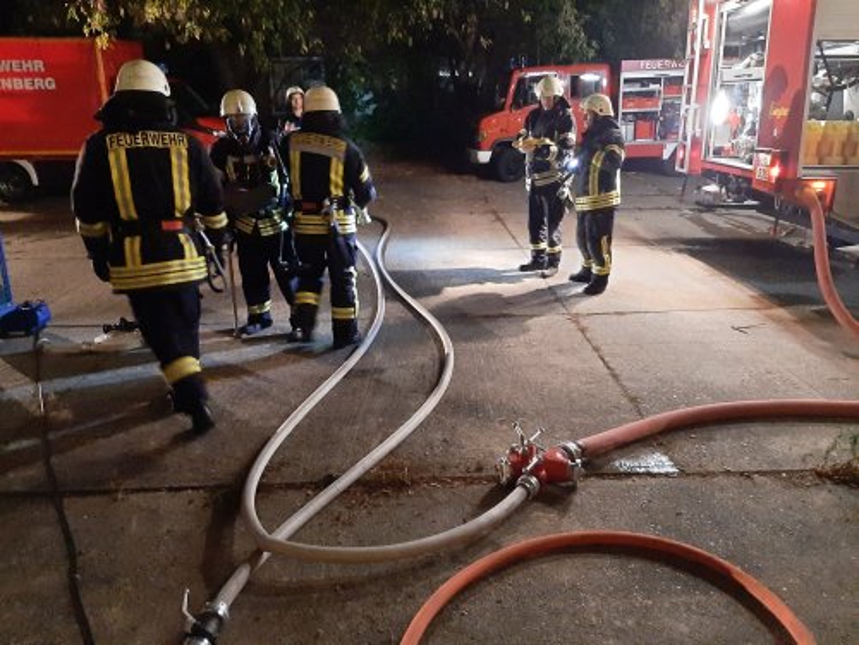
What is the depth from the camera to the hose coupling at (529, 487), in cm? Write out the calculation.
Opposite edges: (520, 476), (538, 493)
Physical span parallel to the image plane ≈ 11.0 cm
Apparent span = √((538 − 520)² + (493 − 476)²) = 25 px
Focal length ≈ 640 px
Distance from the camera = focal length × physical span ÷ apparent span = 640 × 11.0 ÷ 25 = 281.6 cm
